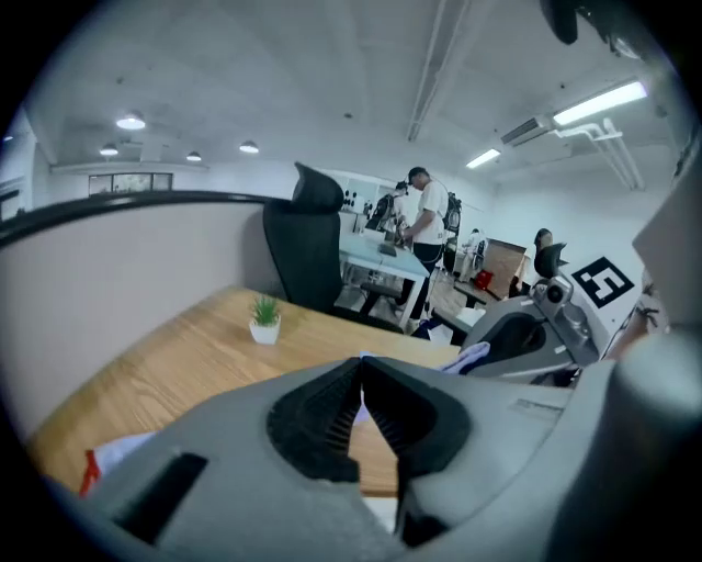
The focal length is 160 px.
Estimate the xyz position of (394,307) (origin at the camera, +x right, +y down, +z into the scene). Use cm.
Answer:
(50.4, 40.6, 214.6)

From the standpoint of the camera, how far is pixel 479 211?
395.5 centimetres

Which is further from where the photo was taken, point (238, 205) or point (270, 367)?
point (238, 205)

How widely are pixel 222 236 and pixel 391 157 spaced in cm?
487.3

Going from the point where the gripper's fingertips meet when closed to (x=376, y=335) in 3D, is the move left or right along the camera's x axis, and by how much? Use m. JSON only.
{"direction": "right", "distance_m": 0.043}

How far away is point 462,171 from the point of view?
3645 millimetres

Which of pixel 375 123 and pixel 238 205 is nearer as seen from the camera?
pixel 238 205

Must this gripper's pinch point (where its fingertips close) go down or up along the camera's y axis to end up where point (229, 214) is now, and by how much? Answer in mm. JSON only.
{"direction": "up", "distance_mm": 222}

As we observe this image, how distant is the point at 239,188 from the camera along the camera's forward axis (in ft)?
14.56

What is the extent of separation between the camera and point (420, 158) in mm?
3742

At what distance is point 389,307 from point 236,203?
200.0 cm

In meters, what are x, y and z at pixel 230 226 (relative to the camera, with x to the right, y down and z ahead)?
(-0.346, -0.140, 0.384)

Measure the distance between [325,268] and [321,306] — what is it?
0.601 ft

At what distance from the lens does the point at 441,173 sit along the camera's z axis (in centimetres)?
381.1

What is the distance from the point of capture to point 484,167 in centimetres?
342.6

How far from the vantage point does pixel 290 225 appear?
52.5 centimetres

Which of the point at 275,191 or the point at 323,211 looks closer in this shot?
the point at 323,211

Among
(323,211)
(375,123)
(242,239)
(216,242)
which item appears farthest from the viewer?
(375,123)

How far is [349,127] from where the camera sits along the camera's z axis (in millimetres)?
3560

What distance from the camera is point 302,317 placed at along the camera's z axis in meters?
0.39

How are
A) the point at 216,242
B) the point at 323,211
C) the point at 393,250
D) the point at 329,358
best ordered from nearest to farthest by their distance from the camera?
the point at 329,358 → the point at 216,242 → the point at 323,211 → the point at 393,250

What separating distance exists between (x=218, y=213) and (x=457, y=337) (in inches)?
33.69

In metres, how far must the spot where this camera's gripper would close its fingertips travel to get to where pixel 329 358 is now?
0.23

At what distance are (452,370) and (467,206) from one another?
539.0 centimetres

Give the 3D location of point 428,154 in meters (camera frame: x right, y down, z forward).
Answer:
(1.930, -3.306, 3.644)

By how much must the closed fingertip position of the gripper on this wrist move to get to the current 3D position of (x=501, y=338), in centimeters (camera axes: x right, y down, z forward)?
(13.9, 0.9, 2.0)

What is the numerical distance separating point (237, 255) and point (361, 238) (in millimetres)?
1428
